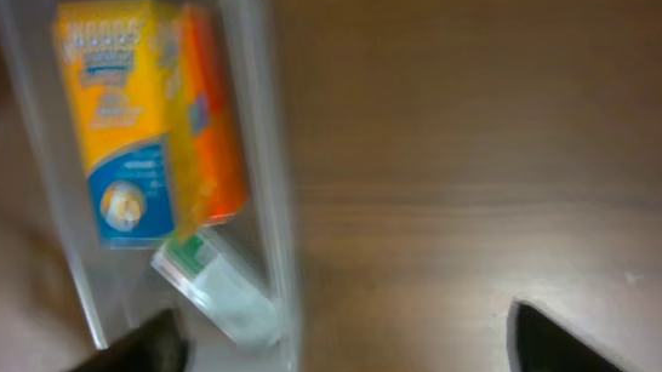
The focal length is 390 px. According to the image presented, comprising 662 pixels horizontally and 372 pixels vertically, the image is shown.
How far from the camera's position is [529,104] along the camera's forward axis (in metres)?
0.296

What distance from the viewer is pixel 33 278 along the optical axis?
1.191 feet

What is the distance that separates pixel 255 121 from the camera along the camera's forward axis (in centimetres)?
31.1

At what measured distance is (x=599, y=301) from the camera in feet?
1.106

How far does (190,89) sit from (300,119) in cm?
8.5

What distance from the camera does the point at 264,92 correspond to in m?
0.305

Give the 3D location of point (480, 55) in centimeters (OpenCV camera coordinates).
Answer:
(11.0, -9.7, 28.9)

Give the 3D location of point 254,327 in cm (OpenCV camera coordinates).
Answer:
(-6.4, 11.8, 32.7)

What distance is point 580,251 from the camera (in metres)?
0.326

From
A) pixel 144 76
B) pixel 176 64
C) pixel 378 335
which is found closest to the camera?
pixel 144 76

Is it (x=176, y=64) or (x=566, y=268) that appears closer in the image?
(x=176, y=64)

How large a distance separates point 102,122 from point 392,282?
0.824ft

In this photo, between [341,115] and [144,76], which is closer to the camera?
[144,76]

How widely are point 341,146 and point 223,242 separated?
0.128 meters

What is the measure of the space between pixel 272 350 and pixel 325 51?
0.272 meters

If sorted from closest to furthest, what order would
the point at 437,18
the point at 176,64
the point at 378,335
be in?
the point at 176,64 → the point at 437,18 → the point at 378,335

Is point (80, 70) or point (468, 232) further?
point (468, 232)

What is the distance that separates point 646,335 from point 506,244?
6.13 inches

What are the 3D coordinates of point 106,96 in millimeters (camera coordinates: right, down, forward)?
(-130, -52, 225)

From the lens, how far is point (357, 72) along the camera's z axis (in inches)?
11.69

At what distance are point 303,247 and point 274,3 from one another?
0.195 m

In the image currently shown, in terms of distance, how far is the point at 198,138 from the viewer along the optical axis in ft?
0.876

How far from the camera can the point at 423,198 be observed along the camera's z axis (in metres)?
0.321
